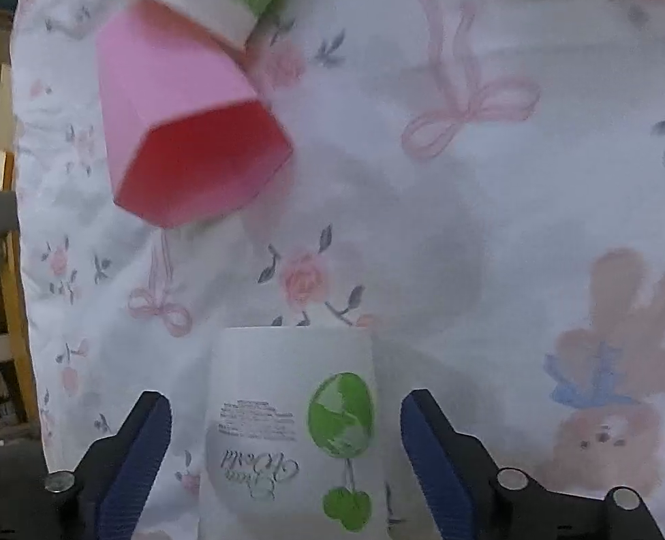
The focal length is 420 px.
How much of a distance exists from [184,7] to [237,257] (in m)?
0.104

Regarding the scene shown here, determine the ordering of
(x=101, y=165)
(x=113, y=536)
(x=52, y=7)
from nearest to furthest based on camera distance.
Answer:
(x=113, y=536) < (x=101, y=165) < (x=52, y=7)

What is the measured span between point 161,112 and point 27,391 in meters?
1.565

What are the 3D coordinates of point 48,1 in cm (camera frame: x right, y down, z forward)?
(-24.5, -25.2, 25.6)

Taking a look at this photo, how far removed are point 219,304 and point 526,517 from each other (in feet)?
0.493

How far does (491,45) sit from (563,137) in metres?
0.038

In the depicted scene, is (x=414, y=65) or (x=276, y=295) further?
(x=276, y=295)

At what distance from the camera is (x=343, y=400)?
11.1cm

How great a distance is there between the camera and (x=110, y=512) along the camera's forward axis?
65 mm

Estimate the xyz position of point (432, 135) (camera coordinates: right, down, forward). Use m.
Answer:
(0.034, -0.045, 0.132)

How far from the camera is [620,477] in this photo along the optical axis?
0.097m

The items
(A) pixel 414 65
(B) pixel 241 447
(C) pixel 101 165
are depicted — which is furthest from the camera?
(C) pixel 101 165

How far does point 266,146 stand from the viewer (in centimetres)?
14.8

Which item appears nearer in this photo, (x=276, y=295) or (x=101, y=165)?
(x=276, y=295)

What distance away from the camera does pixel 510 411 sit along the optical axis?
12.0 centimetres

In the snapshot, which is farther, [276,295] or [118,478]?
[276,295]

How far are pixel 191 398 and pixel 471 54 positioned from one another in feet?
0.622

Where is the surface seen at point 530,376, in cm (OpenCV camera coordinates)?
(6.2, 3.2, 11.7)

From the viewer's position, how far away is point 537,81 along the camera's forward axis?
112 mm

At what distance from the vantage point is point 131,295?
0.210 meters

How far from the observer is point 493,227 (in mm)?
124

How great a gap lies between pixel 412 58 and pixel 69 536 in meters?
0.164

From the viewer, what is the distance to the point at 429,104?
13.1 centimetres
